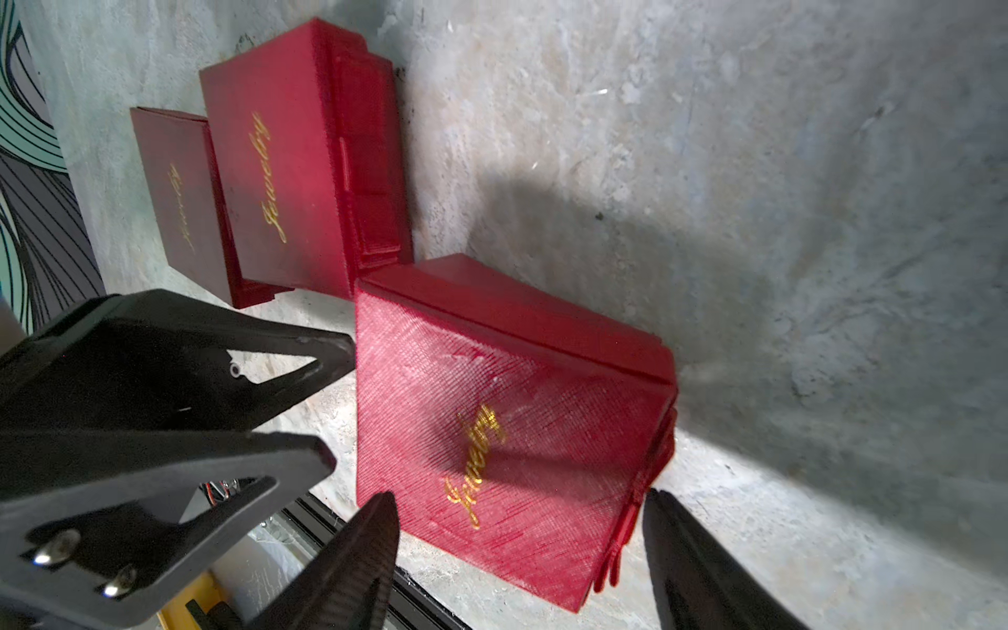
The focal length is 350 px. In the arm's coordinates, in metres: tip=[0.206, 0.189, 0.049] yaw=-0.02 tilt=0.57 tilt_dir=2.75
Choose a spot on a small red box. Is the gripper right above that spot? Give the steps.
Small red box: at (173, 134)
Going straight down, the gripper lands at: (525, 500)
Offset right in the image ≈ -0.202 m
Offset up in the image ≈ 0.106 m
Image right, in the arm's axes = (cos(yaw), sin(yaw)) = (cos(-0.02), sin(-0.02)) = (1.000, -0.020)
Image up, in the arm's axes = (-sin(yaw), cos(yaw)) = (0.020, 1.000)
Move = offset right · image right + offset up · image up = -0.202 · (1.000, -0.020) + 0.106 · (0.020, 1.000) = (-0.200, 0.110) m
Goal = tip + move = (0.206, 0.189) + (-0.200, 0.110) = (0.006, 0.299) m
Length of the move = √((-0.200)² + 0.110²) = 0.228 m
Lined up (within 0.02 m)? 0.228 ≥ 0.02, so no
